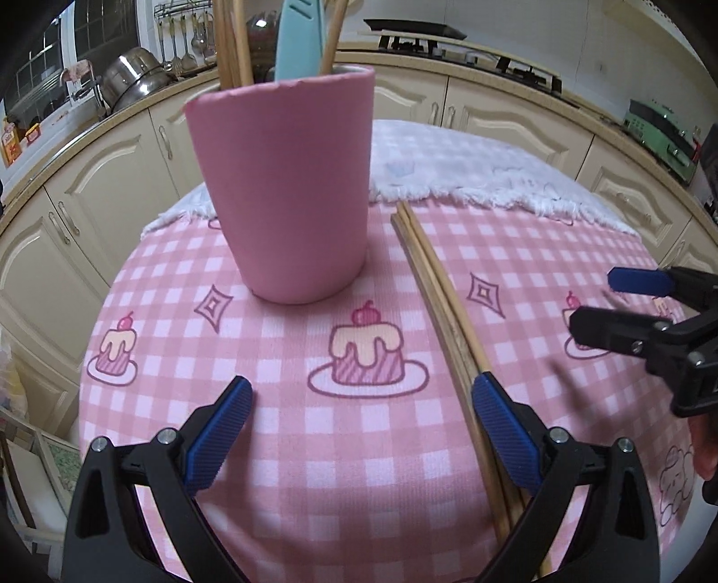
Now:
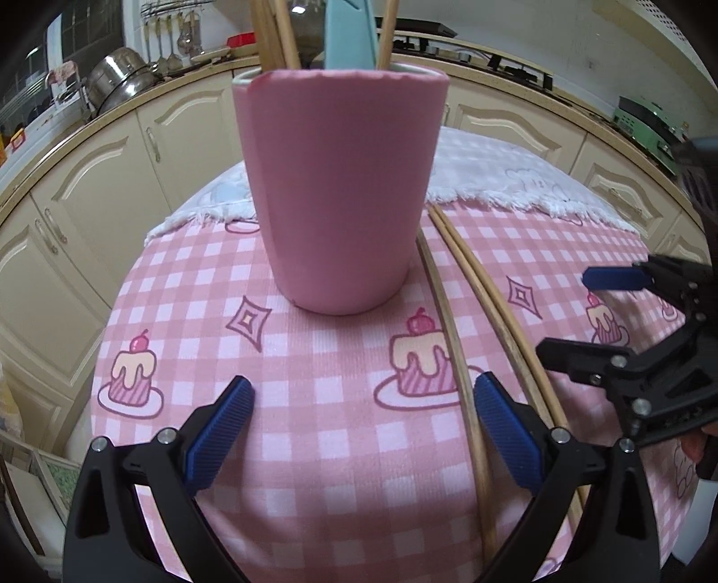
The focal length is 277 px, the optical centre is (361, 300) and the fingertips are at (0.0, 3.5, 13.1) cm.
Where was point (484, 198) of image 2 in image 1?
[459, 195]
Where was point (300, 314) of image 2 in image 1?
[256, 302]
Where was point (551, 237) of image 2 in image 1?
[532, 235]
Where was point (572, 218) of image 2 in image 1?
[561, 217]
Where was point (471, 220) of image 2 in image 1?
[443, 217]
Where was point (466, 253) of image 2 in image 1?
[426, 249]
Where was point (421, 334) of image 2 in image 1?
[364, 325]
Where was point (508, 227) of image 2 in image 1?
[482, 224]
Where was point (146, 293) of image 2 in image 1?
[136, 280]
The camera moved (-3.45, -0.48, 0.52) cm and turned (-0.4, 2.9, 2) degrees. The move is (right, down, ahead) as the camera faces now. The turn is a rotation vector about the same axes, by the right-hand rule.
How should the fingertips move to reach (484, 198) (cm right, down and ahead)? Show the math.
Same point in image 1: (459, 195)
Lens distortion: too large to triangulate
Depth by eye: about 19.5 cm
Right of the camera: about 9.8 cm
Down from the camera: about -8.1 cm
From the fingertips = (right, down, depth) - fingertips = (9.8, -8.1, 19.5) - (0.0, 3.5, 13.1) = (9.8, -11.6, 6.4) cm
Between the fingers? no
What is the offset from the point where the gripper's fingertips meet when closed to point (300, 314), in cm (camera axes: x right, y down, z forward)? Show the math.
Same point in image 1: (256, 302)
Lens distortion: too large to triangulate
Depth by eye: about 13.7 cm
Right of the camera = (x - centre x) * depth / focal length = (300 - 361) * 13.7 / 277 = -3.0 cm
Down from the camera = (y - centre y) * depth / focal length = (314 - 300) * 13.7 / 277 = 0.7 cm
From the fingertips = (right, down, depth) - fingertips = (-3.0, 0.7, 13.7) - (0.0, 3.5, 13.1) = (-3.0, -2.8, 0.6) cm
Between the fingers? no
